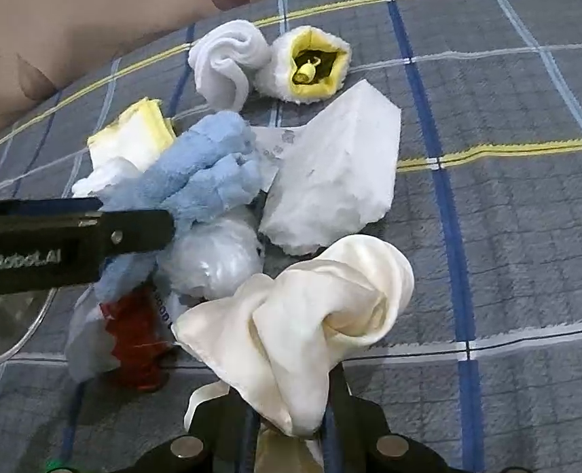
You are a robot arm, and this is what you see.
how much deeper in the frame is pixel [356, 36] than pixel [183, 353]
12.4 cm
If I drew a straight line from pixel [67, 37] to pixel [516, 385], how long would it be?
55.0 cm
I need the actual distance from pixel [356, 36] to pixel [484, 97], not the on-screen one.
13.8 cm
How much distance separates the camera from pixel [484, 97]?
24.5 cm
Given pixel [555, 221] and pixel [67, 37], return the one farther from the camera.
Pixel [67, 37]
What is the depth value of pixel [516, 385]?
14.6 cm
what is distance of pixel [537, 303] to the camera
16.2 cm
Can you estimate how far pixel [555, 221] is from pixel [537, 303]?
4.8 cm
